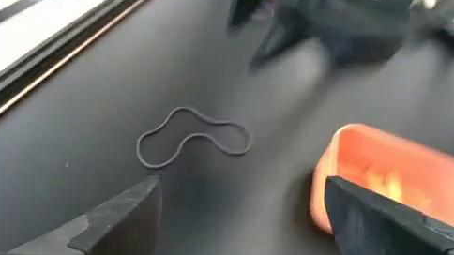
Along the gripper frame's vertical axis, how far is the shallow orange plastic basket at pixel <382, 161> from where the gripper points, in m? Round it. 0.08 m down
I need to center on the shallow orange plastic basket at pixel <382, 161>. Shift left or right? right
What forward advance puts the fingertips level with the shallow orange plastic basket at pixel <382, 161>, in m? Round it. 0.20 m
